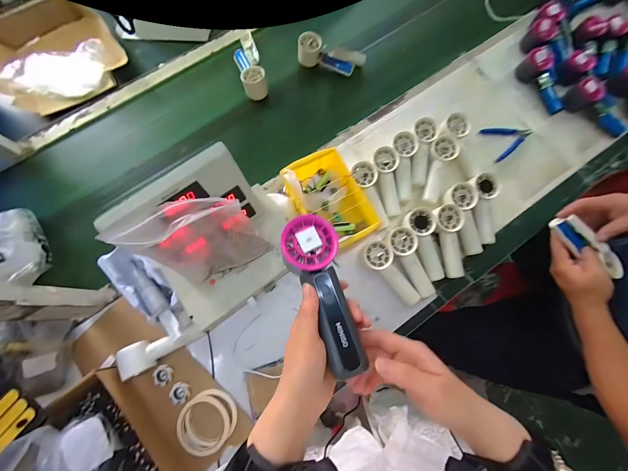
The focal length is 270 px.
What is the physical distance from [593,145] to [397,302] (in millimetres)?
596

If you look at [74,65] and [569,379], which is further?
[74,65]

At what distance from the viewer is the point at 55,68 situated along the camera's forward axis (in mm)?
722

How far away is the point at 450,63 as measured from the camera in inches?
28.78

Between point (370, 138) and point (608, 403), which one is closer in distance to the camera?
point (608, 403)

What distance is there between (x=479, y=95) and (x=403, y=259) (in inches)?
18.68

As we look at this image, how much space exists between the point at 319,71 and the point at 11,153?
0.76 m

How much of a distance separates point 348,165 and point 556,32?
1.941 feet

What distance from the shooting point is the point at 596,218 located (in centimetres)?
53.8

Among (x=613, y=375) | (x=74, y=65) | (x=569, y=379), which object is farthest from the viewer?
(x=74, y=65)

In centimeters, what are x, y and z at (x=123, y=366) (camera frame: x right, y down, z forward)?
(-33.2, 22.8, 47.8)

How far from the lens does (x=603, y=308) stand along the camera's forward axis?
50.2cm

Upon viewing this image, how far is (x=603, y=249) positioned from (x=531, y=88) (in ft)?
1.37

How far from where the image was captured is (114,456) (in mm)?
452

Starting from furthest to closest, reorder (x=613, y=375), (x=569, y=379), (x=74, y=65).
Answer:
(x=74, y=65)
(x=569, y=379)
(x=613, y=375)

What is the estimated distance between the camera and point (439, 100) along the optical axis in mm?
718

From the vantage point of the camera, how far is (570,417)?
1.08 metres

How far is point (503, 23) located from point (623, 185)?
0.86 m

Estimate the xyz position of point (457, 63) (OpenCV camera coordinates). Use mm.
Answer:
(375, -451, 718)

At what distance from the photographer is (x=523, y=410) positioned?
1074 millimetres

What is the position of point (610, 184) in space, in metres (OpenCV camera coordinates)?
(1.199, -0.206, 1.109)

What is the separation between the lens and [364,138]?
80.4 cm

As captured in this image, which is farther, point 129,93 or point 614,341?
point 129,93
